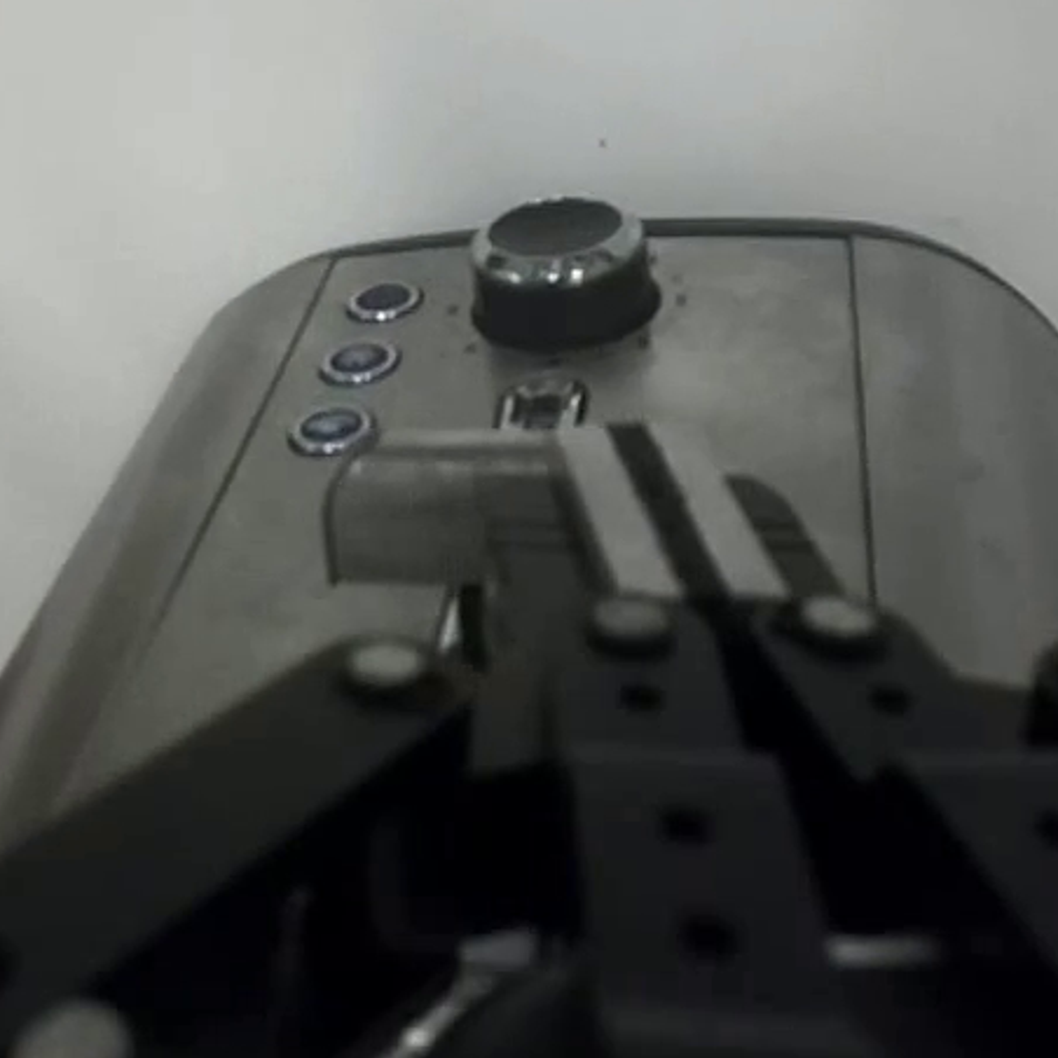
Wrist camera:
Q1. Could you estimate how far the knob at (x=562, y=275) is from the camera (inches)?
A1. 9.6 inches.

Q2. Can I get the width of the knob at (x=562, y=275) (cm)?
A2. 2.5 centimeters.

